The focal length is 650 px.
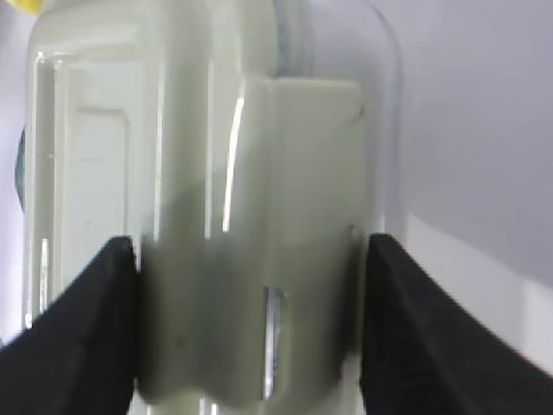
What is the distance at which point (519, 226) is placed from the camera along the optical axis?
0.128 meters

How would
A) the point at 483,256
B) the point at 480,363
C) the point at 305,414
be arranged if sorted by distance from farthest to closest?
the point at 483,256 → the point at 305,414 → the point at 480,363

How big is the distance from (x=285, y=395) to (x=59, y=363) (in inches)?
1.47

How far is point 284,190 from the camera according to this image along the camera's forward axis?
0.312 feet

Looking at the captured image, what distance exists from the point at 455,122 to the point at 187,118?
6.3 centimetres

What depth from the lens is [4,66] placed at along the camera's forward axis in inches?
14.91

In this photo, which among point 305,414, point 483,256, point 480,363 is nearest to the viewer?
point 480,363

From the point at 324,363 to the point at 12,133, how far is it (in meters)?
0.320

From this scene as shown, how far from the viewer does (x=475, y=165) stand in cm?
13.4

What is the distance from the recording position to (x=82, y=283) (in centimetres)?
9.8

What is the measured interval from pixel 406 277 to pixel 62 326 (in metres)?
0.050

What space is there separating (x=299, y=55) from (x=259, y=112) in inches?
0.55

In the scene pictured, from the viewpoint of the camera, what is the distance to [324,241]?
100 millimetres

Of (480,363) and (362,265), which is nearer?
(480,363)

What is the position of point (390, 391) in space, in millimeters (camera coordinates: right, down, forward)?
(17, 27, 99)

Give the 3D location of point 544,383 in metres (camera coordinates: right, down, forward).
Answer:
(0.030, 0.020, 0.077)

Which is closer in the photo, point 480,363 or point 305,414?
point 480,363

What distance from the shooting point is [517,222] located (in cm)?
12.8

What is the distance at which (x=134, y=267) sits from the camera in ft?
0.351

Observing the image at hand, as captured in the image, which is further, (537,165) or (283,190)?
(537,165)

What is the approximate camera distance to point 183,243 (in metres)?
0.102

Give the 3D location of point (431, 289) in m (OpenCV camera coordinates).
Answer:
(0.023, 0.012, 0.098)

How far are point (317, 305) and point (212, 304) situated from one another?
1.6 cm
